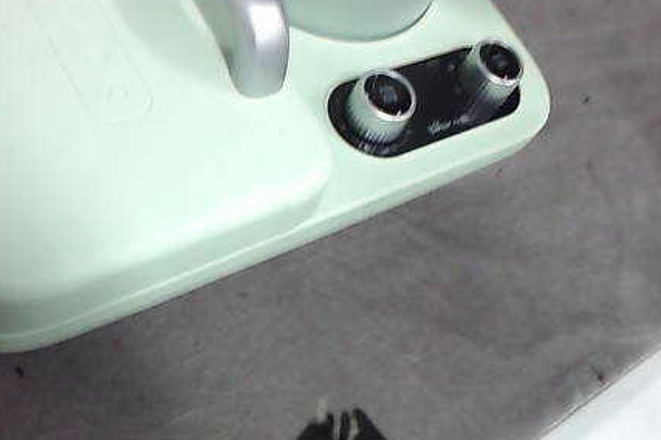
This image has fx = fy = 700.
Prompt: Not the length, the width: how wide is the knob at x=381, y=103? Answer in cm. Number only.
Response: 3.3

